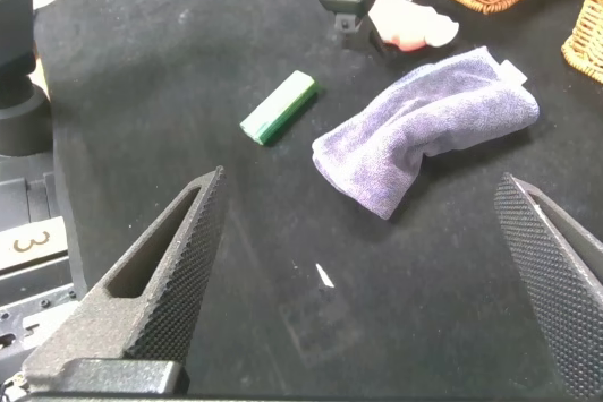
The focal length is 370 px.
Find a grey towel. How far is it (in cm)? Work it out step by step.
Position in the image: (453, 107)
Opposite edges: (336, 186), (503, 77)
Apparent size = √((503 − 336)² + (186 − 77)²) = 199 px
Real size ≈ 15.9 cm
Depth = focal length × real size ÷ apparent size = 370 × 15.9 ÷ 199 = 29.6 cm
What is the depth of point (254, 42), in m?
0.435
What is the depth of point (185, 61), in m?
0.450
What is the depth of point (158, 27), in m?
0.501
